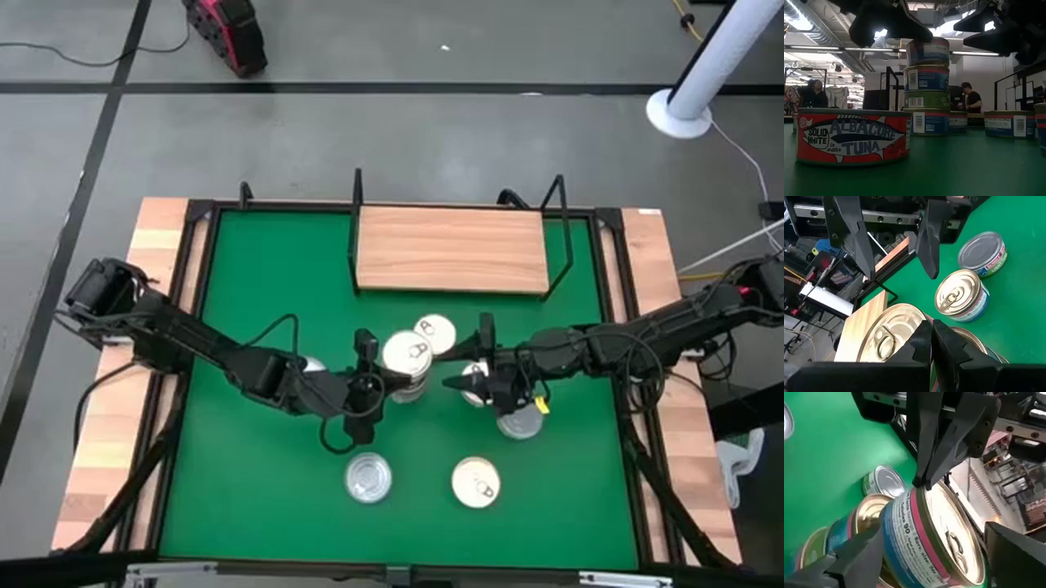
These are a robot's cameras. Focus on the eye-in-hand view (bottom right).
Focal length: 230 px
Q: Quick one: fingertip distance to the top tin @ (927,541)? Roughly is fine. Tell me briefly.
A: 0.03 meters away.
